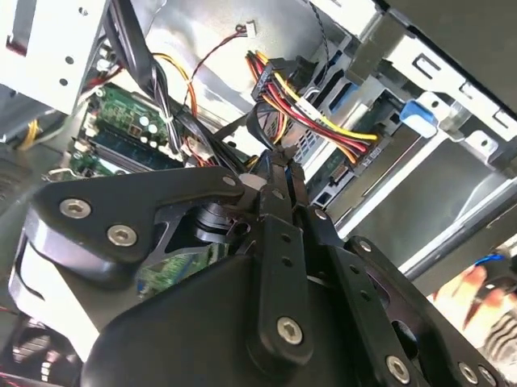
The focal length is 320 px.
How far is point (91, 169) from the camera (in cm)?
31.8
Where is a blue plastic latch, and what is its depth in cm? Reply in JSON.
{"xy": [415, 116], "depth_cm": 14.1}
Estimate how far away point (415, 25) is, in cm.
11.1
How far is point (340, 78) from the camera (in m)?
0.198
